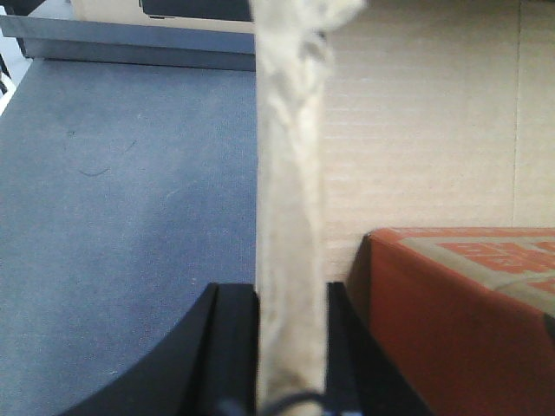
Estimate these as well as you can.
Now determine: the surface at 504,357 or the surface at 31,308, which is farther from the camera?
=> surface at 31,308
depth from camera for the surface at 381,130
Give it in inches.
=> 9
Of the surface at 115,139 and the surface at 528,261, which one is farther from the camera?
=> surface at 115,139
Of the surface at 412,15 and the surface at 166,234, which sits deeper in the scene?
=> surface at 166,234
Let me check the distance from the surface at 528,261 to the surface at 381,130. Give it in inches.
=> 4
How far apart, point to point, are the surface at 115,139 and the surface at 166,234 (inches)?
=> 8
